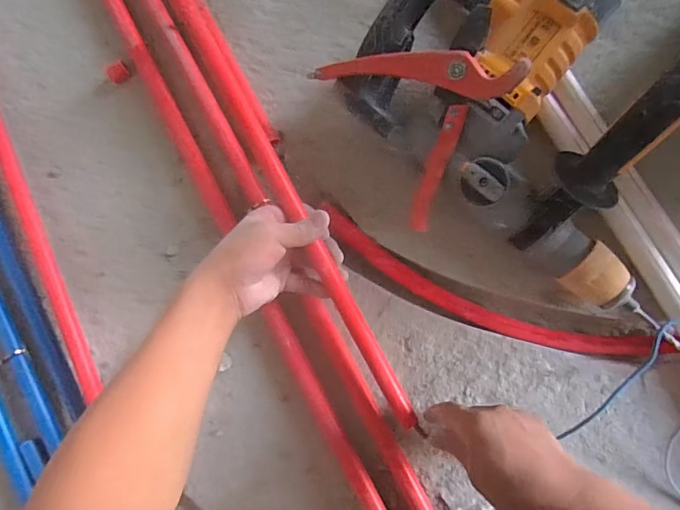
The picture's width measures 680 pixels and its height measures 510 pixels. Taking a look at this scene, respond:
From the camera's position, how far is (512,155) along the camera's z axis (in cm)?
42.6

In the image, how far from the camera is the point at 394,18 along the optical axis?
1.479 ft

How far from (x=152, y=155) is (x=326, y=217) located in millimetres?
261

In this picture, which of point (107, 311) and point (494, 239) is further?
point (107, 311)

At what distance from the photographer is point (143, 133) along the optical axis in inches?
22.33

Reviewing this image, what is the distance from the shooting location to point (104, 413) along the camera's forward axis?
32.8 cm

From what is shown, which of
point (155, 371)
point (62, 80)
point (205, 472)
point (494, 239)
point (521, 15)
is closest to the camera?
point (155, 371)

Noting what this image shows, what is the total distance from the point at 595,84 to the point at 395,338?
35.6 centimetres

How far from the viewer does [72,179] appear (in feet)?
1.905

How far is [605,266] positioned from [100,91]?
62.1 cm

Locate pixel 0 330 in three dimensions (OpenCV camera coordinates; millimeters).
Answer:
(-403, 90, 560)

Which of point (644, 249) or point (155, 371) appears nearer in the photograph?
point (155, 371)

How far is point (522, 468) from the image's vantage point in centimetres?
34.7

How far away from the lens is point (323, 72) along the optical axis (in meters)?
0.469

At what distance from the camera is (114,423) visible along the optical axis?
0.325 metres

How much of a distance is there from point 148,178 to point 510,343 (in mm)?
466

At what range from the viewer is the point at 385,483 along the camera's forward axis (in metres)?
0.484

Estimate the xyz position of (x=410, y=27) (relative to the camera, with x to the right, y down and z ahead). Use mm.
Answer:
(72, -230, 448)

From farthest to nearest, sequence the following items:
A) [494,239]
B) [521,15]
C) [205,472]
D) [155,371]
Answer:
1. [205,472]
2. [494,239]
3. [521,15]
4. [155,371]

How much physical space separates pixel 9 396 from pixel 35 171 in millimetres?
275

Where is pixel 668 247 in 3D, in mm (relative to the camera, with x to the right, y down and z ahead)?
(324, -7, 423)

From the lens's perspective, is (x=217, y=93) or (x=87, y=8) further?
(x=87, y=8)

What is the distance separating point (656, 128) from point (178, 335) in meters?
0.405
